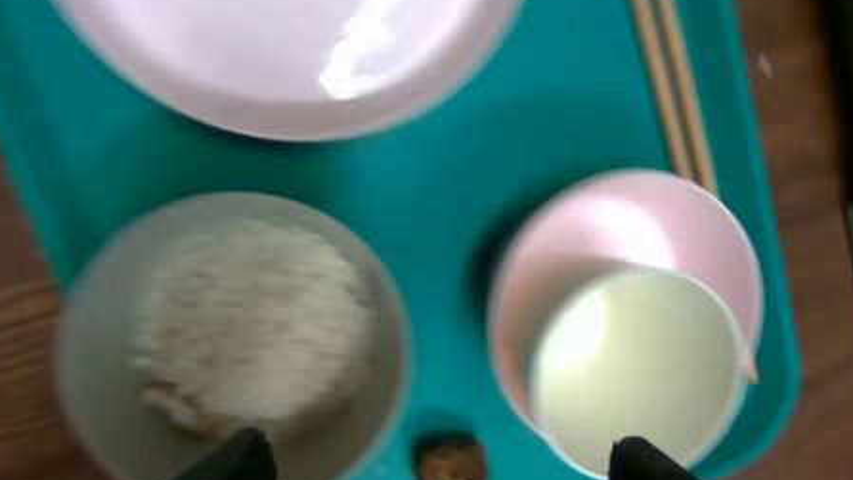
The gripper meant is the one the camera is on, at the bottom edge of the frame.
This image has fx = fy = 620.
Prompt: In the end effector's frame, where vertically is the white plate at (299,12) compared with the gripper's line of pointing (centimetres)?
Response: Up: 4.5 centimetres.

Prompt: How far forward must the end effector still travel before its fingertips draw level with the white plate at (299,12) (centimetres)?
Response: 19.4 centimetres.

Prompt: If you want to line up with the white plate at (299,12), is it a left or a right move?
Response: Left.

